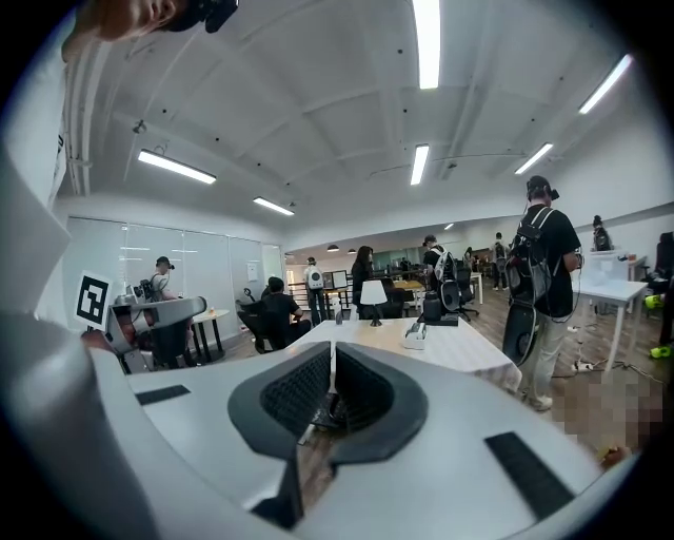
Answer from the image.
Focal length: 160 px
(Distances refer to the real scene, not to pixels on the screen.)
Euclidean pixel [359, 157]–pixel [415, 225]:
218 centimeters
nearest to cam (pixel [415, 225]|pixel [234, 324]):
Pixel [234, 324]
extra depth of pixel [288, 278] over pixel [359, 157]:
245 centimeters
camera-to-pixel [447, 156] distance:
279 centimeters
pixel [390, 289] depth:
148 centimeters
